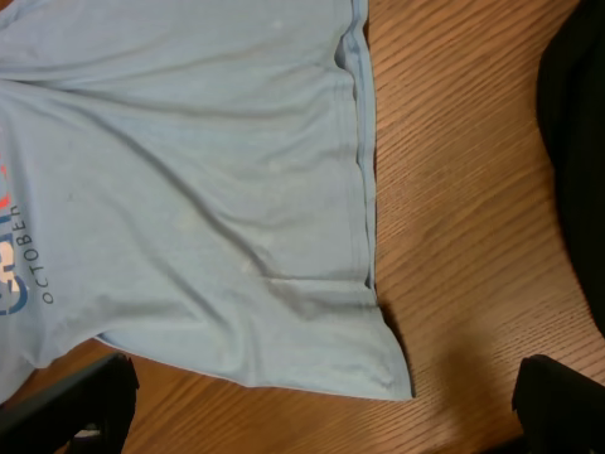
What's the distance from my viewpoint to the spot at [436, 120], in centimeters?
~33.2 centimeters
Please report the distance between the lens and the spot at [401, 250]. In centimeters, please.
~35.9 centimeters
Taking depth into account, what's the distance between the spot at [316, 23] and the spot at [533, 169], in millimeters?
~217 millimeters
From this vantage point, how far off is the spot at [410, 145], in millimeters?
~342 millimeters
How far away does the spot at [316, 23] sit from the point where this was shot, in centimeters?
~34.7 centimeters
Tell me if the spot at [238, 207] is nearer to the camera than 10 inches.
nope
